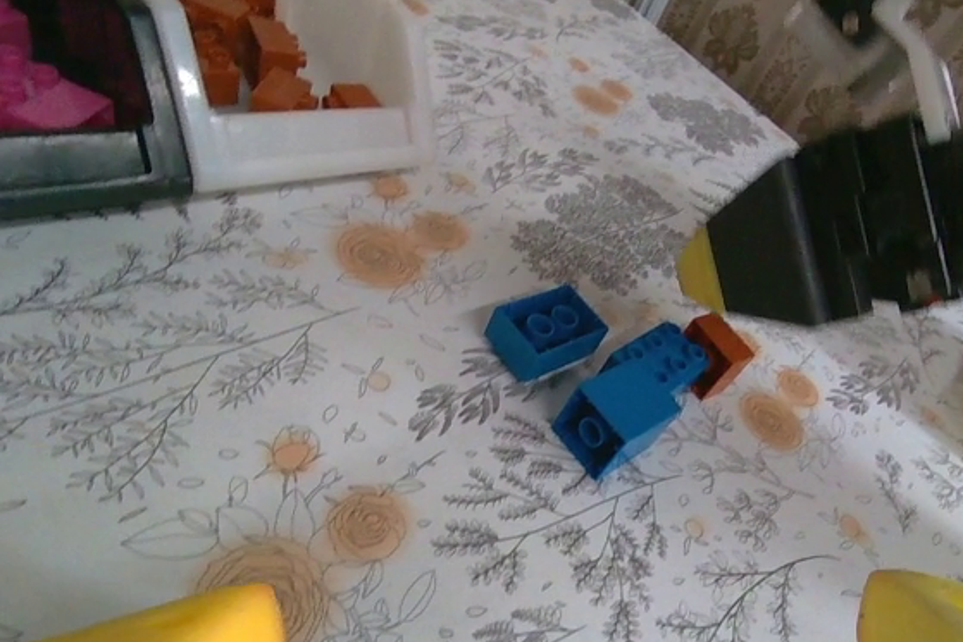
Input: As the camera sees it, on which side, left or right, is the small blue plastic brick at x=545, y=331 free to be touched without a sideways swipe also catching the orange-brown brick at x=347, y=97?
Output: Right.
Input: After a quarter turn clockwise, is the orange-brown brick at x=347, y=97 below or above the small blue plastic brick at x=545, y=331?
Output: Above.
